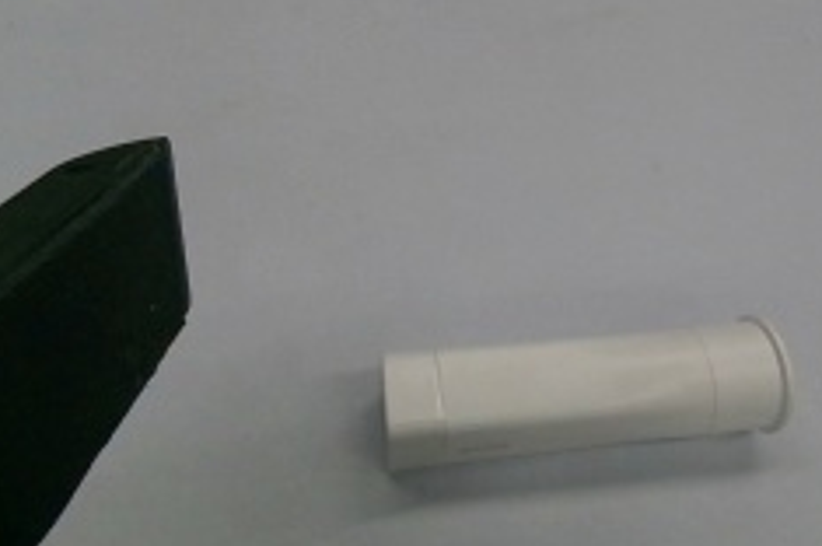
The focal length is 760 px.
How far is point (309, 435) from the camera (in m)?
0.17
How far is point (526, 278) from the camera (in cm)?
20.6
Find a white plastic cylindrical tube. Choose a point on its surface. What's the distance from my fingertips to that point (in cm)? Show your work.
Where the fingertips would meet: at (561, 175), depth ≈ 11.2 cm
White plastic cylindrical tube: at (687, 383), depth ≈ 16.6 cm
Forward = object depth − fingertip depth = 16.6 − 11.2 = 5.4 cm
Right of the fingertips ≈ 3.2 cm
Down from the fingertips ≈ 4.6 cm
Total distance = √(forward² + right² + down²) = √(5.4² + 3.2² + 4.6²) = 7.8 cm
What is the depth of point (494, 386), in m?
0.16
